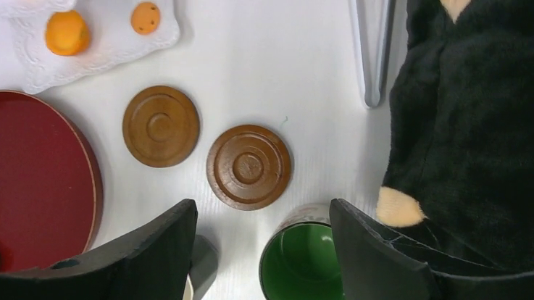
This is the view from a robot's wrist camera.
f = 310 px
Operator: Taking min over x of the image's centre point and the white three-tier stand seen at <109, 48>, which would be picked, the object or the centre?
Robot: The object.
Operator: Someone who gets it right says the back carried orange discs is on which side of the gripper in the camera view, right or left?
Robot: Left.
